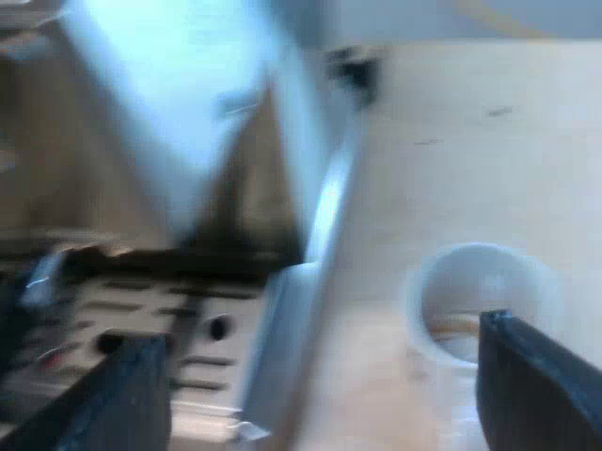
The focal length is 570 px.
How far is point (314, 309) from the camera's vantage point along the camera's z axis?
41.5 cm

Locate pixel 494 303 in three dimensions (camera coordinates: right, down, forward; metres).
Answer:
(0.123, 0.045, 0.384)

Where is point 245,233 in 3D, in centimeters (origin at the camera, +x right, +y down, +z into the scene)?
(-4.5, -0.2, 39.9)

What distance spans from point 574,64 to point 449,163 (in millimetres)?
176

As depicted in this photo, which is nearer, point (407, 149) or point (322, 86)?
point (322, 86)

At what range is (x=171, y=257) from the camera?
429 mm

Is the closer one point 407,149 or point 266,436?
point 266,436

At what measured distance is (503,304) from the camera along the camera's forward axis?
1.238ft

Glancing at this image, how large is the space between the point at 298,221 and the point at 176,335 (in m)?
0.114

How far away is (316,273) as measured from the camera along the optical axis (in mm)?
415

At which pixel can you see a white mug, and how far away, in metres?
(475, 301), 0.396 metres

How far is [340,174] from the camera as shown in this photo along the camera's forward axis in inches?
18.81

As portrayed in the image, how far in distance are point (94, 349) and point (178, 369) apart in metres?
0.064

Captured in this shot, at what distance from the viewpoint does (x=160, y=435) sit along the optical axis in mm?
106

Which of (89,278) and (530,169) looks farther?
(530,169)

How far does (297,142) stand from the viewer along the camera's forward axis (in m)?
0.361

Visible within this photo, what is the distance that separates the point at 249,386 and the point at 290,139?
0.512 feet

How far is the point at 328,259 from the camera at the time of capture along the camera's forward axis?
0.444 meters
